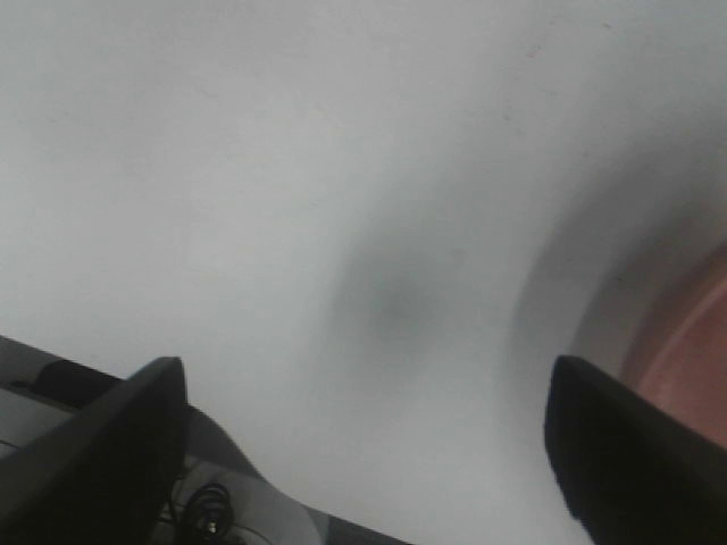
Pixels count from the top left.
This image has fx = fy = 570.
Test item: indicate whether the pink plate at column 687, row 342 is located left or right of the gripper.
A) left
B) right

B

